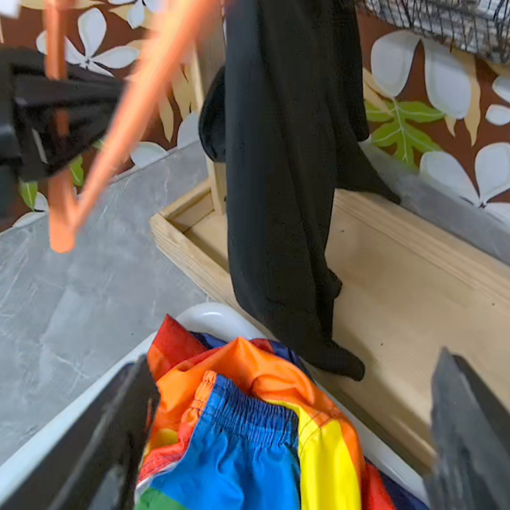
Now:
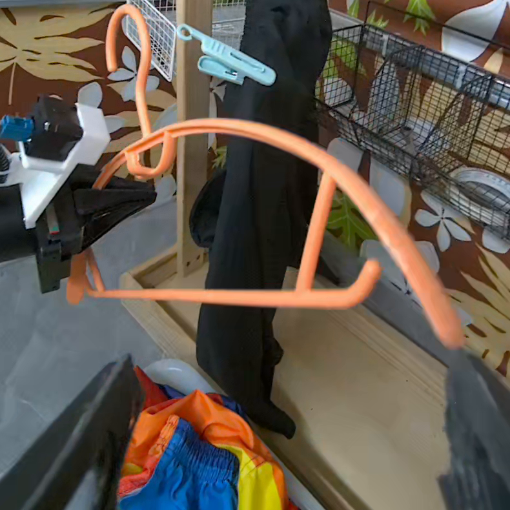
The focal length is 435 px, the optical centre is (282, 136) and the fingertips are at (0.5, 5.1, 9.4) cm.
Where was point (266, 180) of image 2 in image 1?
[289, 59]
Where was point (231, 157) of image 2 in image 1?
[232, 32]
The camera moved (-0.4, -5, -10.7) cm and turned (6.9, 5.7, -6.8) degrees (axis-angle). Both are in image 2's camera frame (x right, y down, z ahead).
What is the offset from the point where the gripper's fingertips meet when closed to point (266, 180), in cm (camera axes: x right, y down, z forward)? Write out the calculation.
In image 1: (289, 59)
Lens distortion: small, but non-square pixels can throw off triangulation
Depth by eye: about 35.1 cm
Right of the camera: about -1.3 cm
Down from the camera: about 3.3 cm
From the fingertips = (right, down, depth) - fingertips = (-1.3, 3.3, 35.1) - (0.5, 5.1, 9.4) = (-1.8, -1.8, 25.7) cm
If I closed now, would that point be between the fingertips? no
